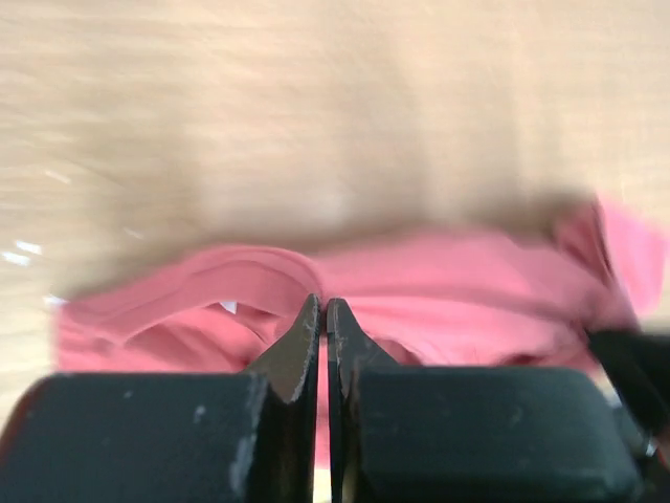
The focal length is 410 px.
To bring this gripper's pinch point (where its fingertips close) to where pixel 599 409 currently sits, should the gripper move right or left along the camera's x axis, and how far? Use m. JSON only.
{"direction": "right", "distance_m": 0.025}

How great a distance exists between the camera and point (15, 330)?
27.8 cm

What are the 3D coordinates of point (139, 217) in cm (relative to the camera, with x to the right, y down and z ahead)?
(-14.3, -2.6, 29.8)

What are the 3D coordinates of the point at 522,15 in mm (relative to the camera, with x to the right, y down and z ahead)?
(184, -235, 400)

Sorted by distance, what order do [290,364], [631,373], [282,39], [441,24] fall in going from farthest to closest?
[441,24]
[282,39]
[631,373]
[290,364]

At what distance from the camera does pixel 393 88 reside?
359mm

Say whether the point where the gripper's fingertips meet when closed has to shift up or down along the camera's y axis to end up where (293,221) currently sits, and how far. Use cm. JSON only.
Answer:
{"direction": "up", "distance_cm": 4.5}

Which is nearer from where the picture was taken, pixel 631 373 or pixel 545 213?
pixel 631 373

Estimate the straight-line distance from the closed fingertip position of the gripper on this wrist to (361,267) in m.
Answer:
0.178

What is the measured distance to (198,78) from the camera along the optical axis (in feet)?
0.996

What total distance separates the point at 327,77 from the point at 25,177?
231 millimetres

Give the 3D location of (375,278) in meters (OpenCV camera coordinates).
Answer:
(0.031, 0.019, 0.324)

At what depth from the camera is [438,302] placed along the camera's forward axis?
1.079ft

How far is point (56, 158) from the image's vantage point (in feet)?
0.908

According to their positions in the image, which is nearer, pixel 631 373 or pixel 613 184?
pixel 631 373

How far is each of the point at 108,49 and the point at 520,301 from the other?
1.204 feet

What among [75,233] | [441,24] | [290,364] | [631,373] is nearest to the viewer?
[290,364]

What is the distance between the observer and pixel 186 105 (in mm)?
302

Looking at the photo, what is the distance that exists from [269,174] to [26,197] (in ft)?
0.546

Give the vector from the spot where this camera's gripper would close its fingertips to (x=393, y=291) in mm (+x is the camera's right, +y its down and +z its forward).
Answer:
(48, 12, 174)

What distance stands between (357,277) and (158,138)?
18.0cm

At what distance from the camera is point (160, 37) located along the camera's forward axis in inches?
11.50

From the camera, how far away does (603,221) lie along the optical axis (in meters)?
0.375

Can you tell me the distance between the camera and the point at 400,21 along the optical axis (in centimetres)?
35.6

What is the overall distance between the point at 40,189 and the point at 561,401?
0.331 meters

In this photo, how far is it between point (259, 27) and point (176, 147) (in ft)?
0.371

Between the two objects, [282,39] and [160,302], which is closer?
[160,302]
